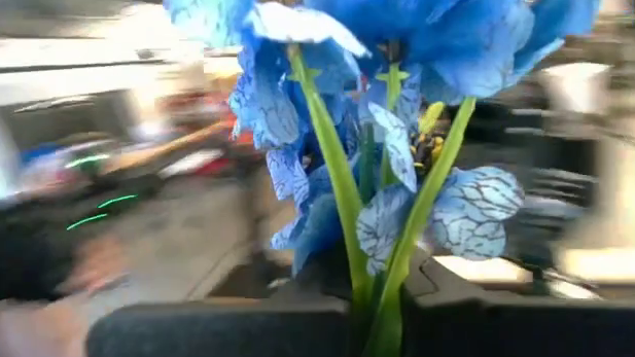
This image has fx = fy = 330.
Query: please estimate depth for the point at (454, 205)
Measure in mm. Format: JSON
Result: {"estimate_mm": 84}
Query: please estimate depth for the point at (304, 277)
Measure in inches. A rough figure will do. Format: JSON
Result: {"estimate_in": 3}
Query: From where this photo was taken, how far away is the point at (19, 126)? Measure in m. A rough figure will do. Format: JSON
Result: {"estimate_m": 2.97}
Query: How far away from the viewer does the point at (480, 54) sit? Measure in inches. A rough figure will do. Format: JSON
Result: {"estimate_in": 3}
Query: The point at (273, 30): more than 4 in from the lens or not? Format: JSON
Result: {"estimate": false}
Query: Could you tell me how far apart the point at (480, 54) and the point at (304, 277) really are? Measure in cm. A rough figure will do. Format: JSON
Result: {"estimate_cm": 7}
